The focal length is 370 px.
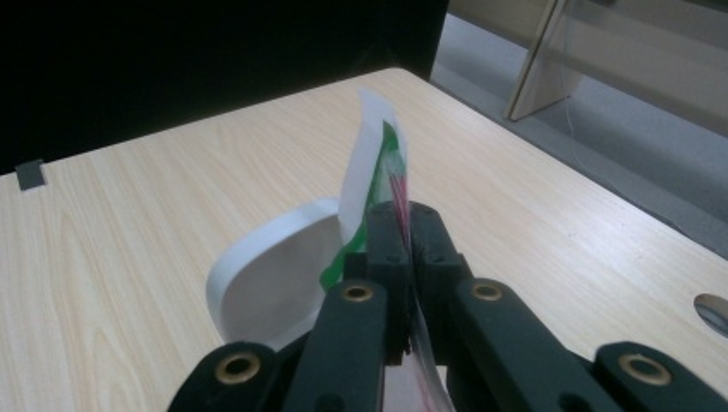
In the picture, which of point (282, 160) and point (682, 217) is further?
point (682, 217)

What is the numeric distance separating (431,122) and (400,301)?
484mm

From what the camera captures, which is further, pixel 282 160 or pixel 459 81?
pixel 459 81

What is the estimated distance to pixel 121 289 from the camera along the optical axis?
310mm

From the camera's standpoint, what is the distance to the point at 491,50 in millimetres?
2417

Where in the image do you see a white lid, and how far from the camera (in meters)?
(266, 280), 0.145 meters

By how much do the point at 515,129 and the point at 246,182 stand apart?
165.9 cm

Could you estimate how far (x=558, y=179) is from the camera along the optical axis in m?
0.469

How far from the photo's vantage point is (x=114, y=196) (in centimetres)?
38.2

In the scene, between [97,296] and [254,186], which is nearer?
[97,296]

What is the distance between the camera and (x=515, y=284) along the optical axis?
348mm

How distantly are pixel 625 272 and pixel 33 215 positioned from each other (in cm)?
58.2

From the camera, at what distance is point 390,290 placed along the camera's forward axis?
0.078 m

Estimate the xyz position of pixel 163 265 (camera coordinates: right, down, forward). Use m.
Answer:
(-0.177, 0.053, 0.330)

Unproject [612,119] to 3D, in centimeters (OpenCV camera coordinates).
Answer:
(129.9, -45.3, 193.5)

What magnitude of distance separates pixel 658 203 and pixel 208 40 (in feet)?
5.618

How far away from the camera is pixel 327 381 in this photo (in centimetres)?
5.0

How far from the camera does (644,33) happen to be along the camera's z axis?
4.260 ft
